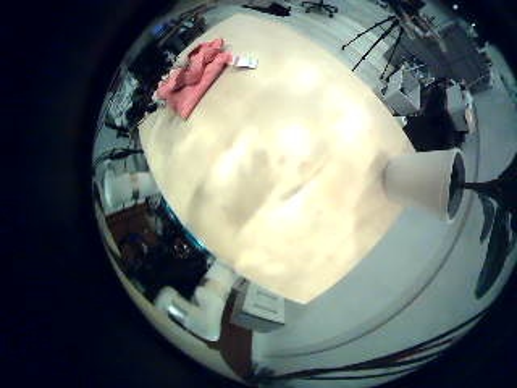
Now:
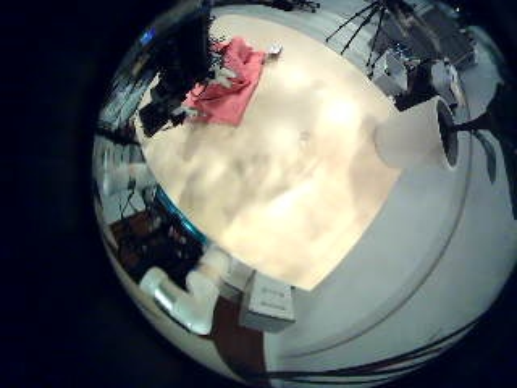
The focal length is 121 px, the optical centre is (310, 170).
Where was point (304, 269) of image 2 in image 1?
[301, 286]
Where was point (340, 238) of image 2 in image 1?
[336, 263]
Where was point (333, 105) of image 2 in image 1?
[347, 139]
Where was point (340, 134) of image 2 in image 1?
[349, 171]
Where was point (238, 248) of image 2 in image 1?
[242, 265]
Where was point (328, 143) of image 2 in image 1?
[337, 179]
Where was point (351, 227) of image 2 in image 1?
[348, 254]
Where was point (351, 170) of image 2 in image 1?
[356, 206]
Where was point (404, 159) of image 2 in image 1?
[408, 203]
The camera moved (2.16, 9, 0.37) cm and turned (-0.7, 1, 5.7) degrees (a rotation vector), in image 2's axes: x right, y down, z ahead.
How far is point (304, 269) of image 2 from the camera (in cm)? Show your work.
Same point in image 1: (301, 286)
Lens distortion: too large to triangulate
Depth by eye ≈ 33.2 cm
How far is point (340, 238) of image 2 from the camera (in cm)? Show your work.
Same point in image 1: (336, 263)
Lens distortion: too large to triangulate
Depth by eye ≈ 35.0 cm
